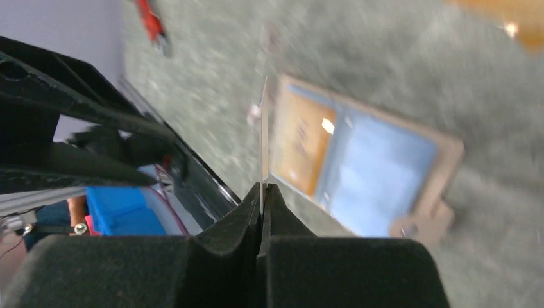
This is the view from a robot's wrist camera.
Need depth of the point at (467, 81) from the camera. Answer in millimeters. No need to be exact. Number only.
157
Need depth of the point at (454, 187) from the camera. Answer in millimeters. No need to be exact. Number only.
173
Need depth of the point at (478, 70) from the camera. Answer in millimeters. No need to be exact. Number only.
152
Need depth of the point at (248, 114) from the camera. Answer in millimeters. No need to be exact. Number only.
322
